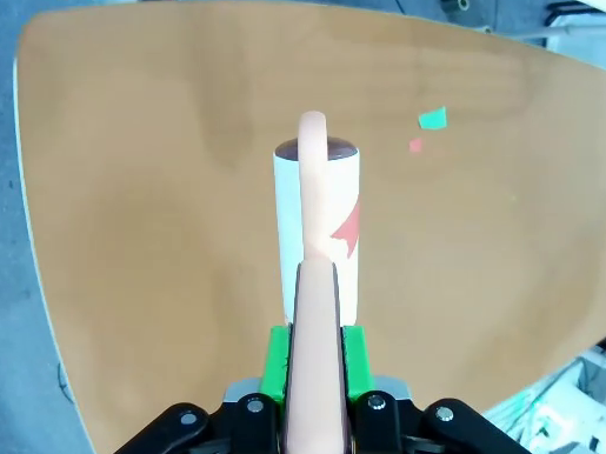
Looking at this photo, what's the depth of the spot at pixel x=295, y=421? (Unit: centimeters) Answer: Around 9.8 cm
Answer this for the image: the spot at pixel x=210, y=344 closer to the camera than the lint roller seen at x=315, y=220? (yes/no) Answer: No
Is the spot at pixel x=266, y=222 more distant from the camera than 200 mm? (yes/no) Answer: Yes
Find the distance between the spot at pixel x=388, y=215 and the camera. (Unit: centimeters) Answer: Around 46.5 cm
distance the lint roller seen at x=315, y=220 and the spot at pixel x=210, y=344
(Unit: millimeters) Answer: Around 298 mm
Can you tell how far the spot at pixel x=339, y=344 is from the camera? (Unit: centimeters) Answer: Around 12.4 cm
